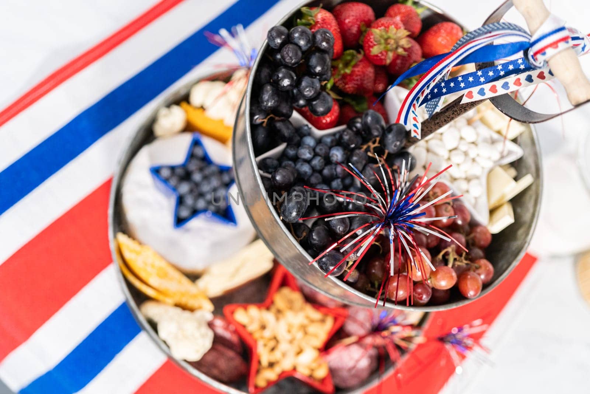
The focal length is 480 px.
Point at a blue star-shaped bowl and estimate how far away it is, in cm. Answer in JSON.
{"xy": [170, 187], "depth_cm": 45.1}
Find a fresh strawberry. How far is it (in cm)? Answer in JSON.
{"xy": [385, 41], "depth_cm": 36.5}
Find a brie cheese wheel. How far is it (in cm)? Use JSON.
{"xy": [162, 208], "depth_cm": 45.1}
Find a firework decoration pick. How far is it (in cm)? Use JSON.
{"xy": [388, 219], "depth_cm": 31.8}
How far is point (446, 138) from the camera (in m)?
0.40
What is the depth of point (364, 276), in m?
0.34
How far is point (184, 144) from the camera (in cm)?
47.1
